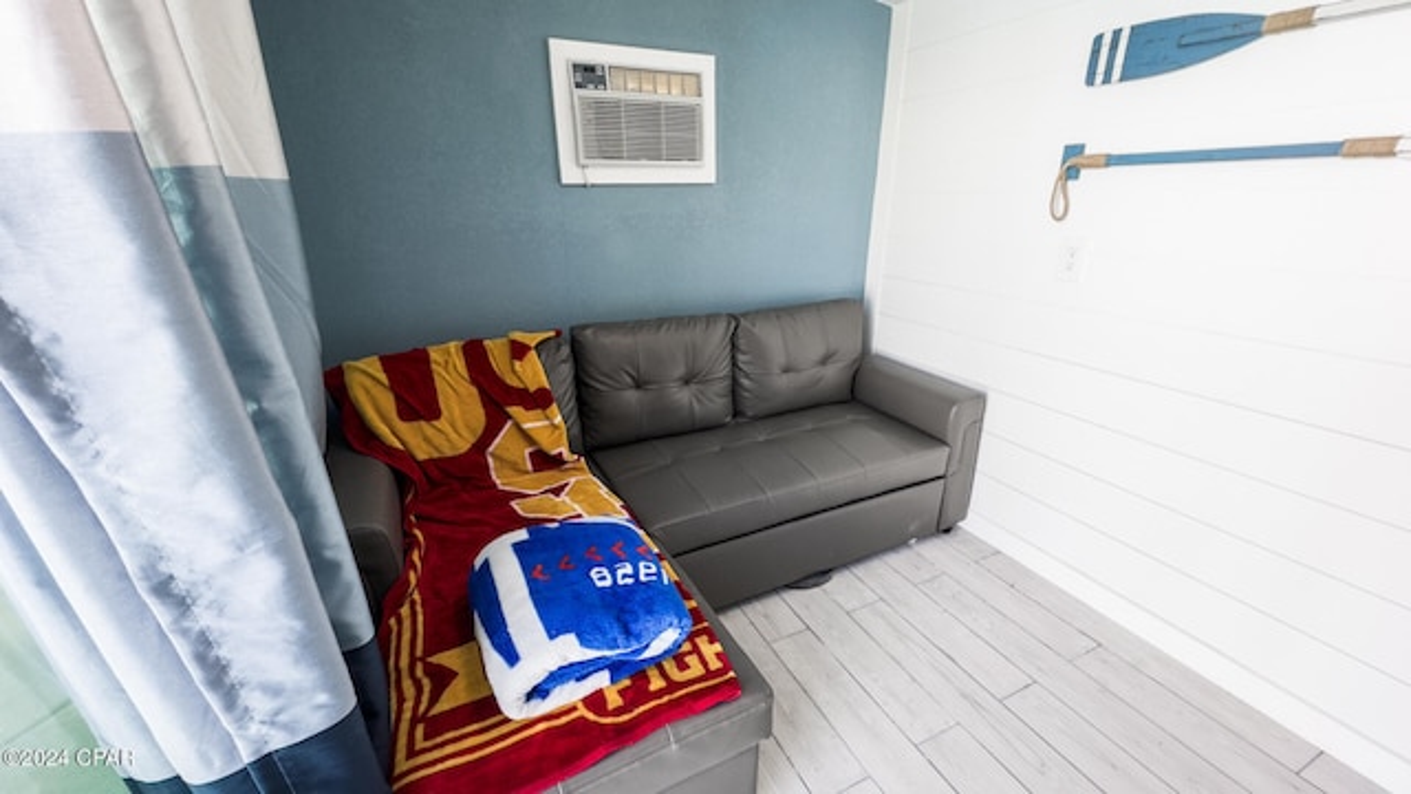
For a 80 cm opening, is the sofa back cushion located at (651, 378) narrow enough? yes
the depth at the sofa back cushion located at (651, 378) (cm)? The camera is separated from the sofa back cushion located at (651, 378) by 239.5 cm.
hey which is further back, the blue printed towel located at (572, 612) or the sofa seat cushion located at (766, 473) Between the blue printed towel located at (572, 612) and the sofa seat cushion located at (766, 473), the object deeper in the scene is the sofa seat cushion.
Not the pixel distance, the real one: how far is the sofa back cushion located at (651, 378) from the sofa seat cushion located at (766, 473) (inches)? The sofa seat cushion located at (766, 473) lies at a distance from the sofa back cushion located at (651, 378) of about 21.8 in.
